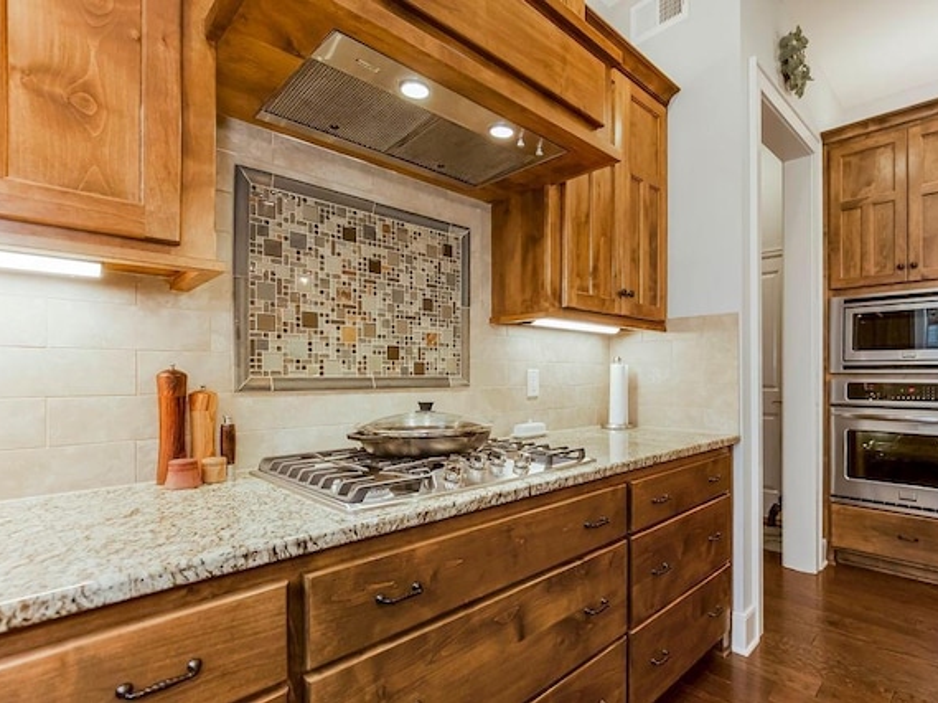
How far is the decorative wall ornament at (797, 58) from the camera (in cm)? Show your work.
Opposite edges: (792, 29), (799, 98)
Actual span ≈ 34.1 cm
Span in the image = sqrt((799 - 792)^2 + (98 - 29)^2) = 69 px
Focal length ≈ 530 px
Depth = focal length * actual span / span in the image = 530 * 34.1 / 69 = 261.9 cm
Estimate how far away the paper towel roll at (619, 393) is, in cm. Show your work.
Opposite edges: (618, 357), (618, 429)
Actual span ≈ 33.7 cm
Span in the image = 429 - 357 = 72 px
Depth = focal length * actual span / span in the image = 530 * 33.7 / 72 = 248.1 cm
